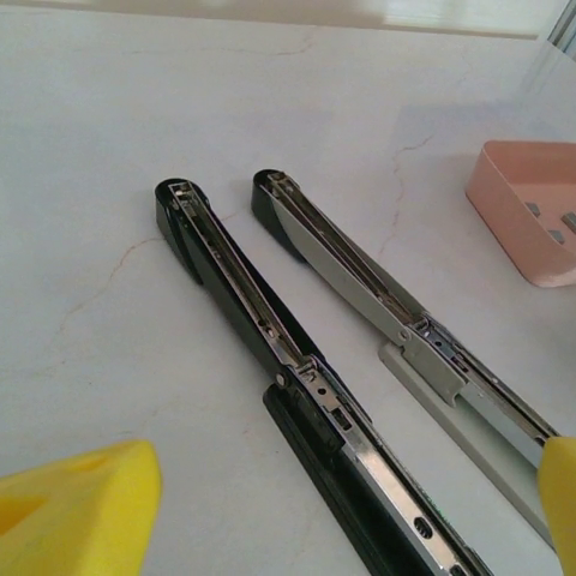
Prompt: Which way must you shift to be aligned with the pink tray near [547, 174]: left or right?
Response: Looks like right.

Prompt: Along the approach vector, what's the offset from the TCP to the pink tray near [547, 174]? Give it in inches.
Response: I'd say 14.7in.

